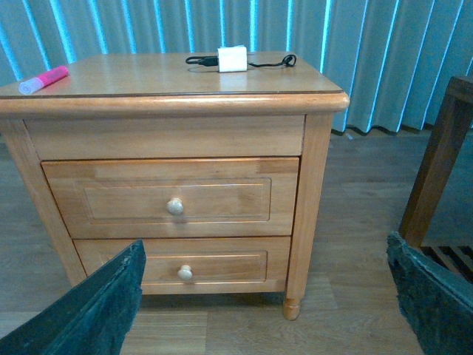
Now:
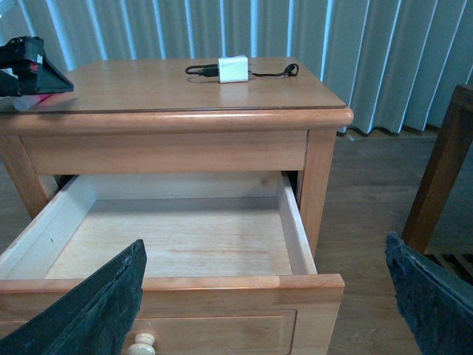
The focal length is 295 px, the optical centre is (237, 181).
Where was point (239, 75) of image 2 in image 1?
[238, 64]
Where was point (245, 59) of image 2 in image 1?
[244, 49]
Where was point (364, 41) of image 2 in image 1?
[362, 39]
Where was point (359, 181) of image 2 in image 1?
[357, 177]
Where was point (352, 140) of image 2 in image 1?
[351, 138]
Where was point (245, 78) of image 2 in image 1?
[244, 68]
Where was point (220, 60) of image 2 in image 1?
[219, 49]
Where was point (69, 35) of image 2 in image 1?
[70, 33]
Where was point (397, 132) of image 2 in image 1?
[396, 130]
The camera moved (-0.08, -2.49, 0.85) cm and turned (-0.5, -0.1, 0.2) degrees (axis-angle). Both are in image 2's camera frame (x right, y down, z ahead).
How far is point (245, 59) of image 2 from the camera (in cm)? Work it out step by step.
In image 1: (244, 49)
Lens distortion: small
Corrected for the turn = (244, 49) rotated by (0.5, 0.1, -0.2) degrees = (244, 46)
Disparity in y = 46 - 59 = -13 px
Pixels from centre = 46 - 181 = -135 px
Depth = (focal length · move down - pixels from centre · move ahead) / disparity = (295 · (-2.49) - (-135) · 0.85) / (-13) = (-734.55 - (-114.75)) / (-13) = -619.8 / (-13) = 47.7 cm
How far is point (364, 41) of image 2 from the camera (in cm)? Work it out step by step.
In image 1: (362, 39)
Lens distortion: small
Corrected for the turn = (362, 39) rotated by (0.5, 0.1, -0.2) degrees = (363, 35)
Disparity in y = 35 - 41 = -6 px, too small to triangulate
Estimated depth ≈ 134.4 cm
